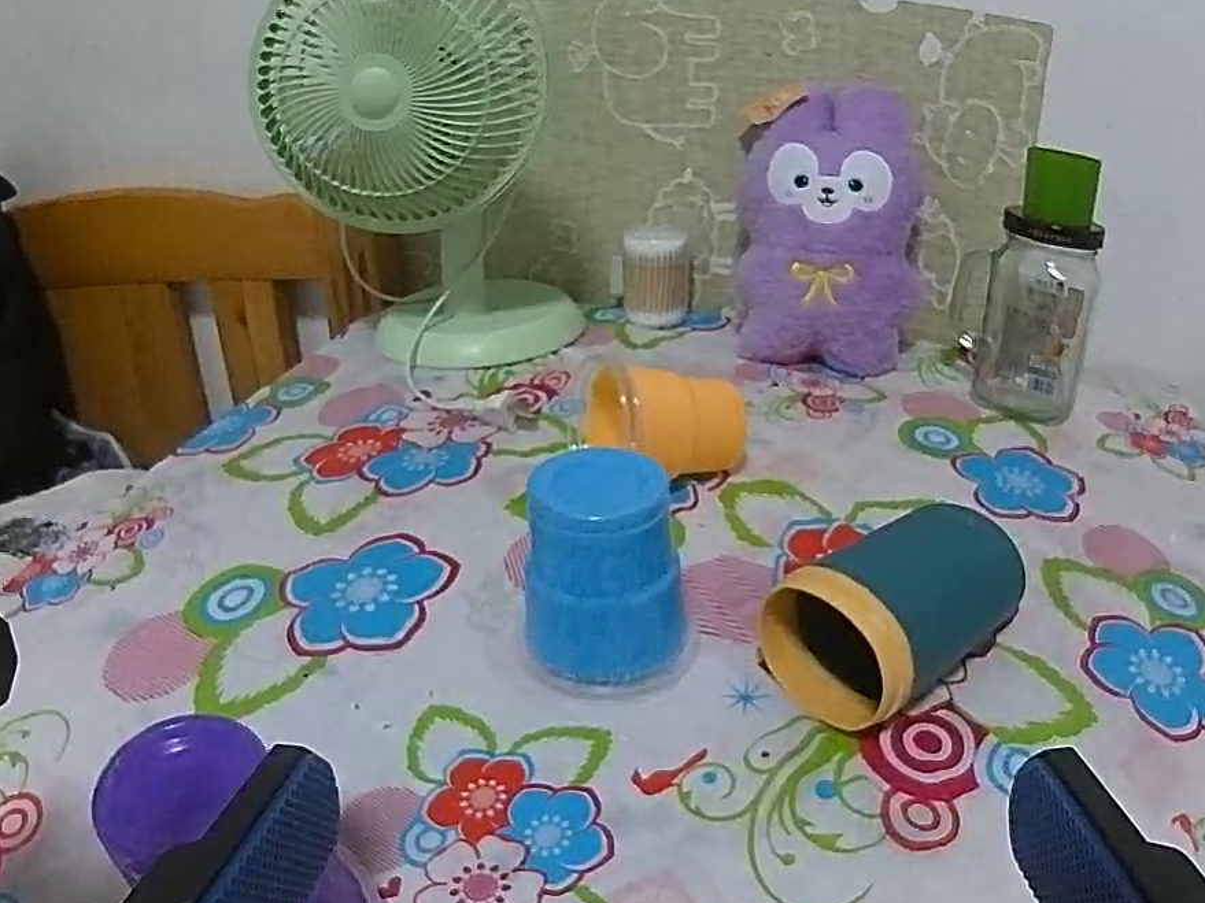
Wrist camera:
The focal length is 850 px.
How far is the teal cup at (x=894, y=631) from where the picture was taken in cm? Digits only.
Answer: 28.6
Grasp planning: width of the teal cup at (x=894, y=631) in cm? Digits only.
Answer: 6.6
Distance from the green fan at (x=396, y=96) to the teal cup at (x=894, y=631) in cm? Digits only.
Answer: 43.6
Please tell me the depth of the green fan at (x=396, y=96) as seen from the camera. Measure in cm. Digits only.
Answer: 46.7
